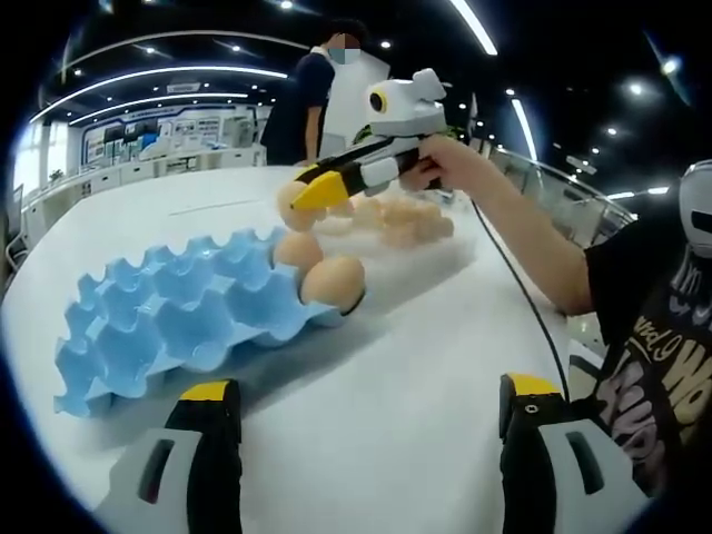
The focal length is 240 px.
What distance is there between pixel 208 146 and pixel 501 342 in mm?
3551

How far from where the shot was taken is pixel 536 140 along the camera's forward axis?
329.0 cm

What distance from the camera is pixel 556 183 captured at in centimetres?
377.2

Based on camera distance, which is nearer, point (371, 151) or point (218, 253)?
point (218, 253)

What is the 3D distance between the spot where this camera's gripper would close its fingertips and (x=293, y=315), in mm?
52

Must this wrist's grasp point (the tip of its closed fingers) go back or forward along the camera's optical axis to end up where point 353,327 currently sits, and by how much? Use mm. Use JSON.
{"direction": "forward", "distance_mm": 56}

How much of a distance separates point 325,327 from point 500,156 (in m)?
5.762

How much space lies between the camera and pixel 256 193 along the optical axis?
492 millimetres

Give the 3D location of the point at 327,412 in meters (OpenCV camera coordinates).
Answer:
(-0.021, 0.079, 0.115)

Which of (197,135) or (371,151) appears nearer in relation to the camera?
(371,151)

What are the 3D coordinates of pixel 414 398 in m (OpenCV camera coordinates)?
(0.031, 0.081, 0.131)

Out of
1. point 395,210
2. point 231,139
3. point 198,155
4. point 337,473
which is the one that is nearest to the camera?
point 337,473

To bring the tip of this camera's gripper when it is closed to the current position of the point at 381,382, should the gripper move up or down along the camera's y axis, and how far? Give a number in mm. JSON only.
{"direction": "down", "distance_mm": 21}

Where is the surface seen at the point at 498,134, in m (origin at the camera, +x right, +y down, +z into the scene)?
(2.828, -2.882, 3.765)

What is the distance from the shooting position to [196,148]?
2.161m

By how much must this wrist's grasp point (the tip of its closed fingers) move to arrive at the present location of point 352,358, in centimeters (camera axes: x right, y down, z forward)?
(-0.6, 1.0, 2.9)

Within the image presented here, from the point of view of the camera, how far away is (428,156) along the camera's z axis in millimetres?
230

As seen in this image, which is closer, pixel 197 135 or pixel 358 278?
pixel 358 278

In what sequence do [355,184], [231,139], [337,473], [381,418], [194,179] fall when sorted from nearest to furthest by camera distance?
[337,473], [381,418], [355,184], [194,179], [231,139]

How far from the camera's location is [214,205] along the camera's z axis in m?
0.383

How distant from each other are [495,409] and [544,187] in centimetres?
591.5

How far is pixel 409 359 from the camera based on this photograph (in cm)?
16.0

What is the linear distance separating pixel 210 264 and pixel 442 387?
0.189 meters

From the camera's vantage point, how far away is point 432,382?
14.4 cm

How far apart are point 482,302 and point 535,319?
0.080 metres

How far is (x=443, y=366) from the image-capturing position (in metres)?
0.157

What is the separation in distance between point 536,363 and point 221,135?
605.2 cm
